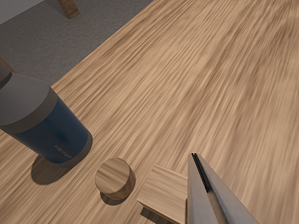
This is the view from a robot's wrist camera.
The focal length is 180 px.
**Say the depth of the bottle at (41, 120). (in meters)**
0.183 meters

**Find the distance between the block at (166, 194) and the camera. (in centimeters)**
16.7 centimeters

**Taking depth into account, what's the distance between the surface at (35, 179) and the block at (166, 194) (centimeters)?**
18.8 centimeters

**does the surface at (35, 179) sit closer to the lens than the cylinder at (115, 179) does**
No

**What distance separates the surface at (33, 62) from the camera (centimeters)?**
202.2 centimeters

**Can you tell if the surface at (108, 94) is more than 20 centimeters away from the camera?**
Yes

